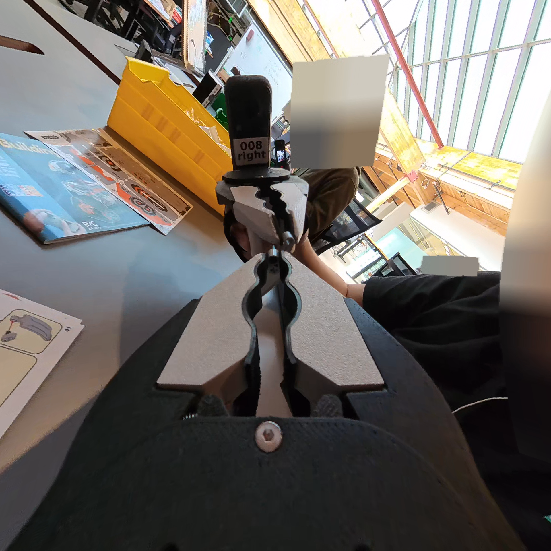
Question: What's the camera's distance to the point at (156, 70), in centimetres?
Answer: Approx. 43.1 centimetres.

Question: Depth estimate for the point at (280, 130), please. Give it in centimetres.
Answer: Approx. 324.3 centimetres.

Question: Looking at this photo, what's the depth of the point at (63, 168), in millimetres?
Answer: Approx. 248 millimetres.

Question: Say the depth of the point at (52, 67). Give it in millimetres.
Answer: Approx. 362 millimetres.

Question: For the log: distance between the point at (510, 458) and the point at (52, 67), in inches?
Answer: Approx. 30.8 inches.

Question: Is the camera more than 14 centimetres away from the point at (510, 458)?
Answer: Yes.

